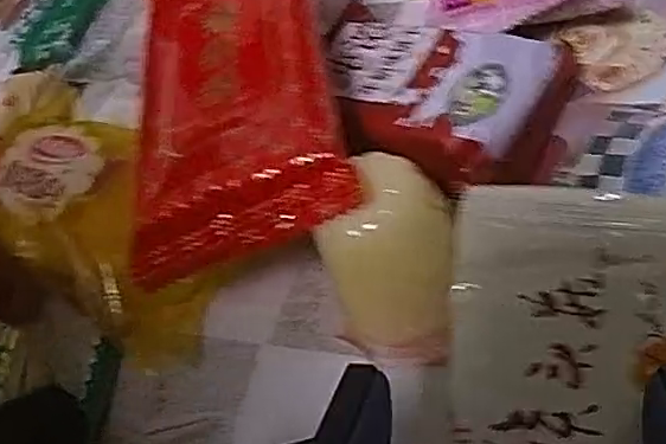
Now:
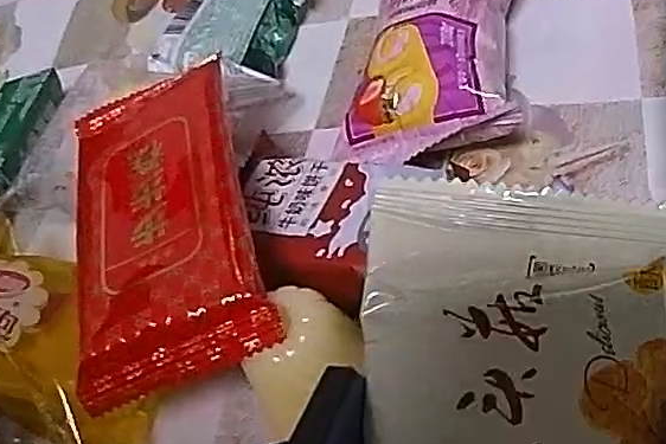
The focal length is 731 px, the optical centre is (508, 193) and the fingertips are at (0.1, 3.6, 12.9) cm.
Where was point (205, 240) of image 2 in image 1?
[280, 98]
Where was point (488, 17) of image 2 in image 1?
out of view
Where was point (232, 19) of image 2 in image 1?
out of view
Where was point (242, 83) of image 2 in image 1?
out of view
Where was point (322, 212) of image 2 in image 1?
[411, 79]
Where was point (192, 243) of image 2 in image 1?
[266, 101]
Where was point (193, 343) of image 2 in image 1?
[261, 209]
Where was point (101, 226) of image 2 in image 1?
[167, 87]
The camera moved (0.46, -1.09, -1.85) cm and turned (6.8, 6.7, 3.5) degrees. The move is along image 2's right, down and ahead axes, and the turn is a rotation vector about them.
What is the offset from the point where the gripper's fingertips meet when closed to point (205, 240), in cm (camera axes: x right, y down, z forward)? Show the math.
In image 1: (280, 98)
Lens distortion: too large to triangulate
Estimated depth: about 17.1 cm
Right of the camera: about -7.6 cm
Down from the camera: about 1.2 cm
Offset = (right, down, depth) - fingertips = (-7.6, 1.2, 17.1) - (0.1, 3.6, 12.9) = (-7.7, -2.4, 4.2) cm
Between the fingers? no
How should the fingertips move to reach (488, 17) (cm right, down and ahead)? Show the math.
In image 1: out of view, so can't triangulate
Estimated depth: about 24.6 cm
Right of the camera: about -0.7 cm
Down from the camera: about -6.1 cm
Offset = (right, down, depth) - fingertips = (-0.7, -6.1, 24.6) - (0.1, 3.6, 12.9) = (-0.8, -9.7, 11.7) cm
Between the fingers? no
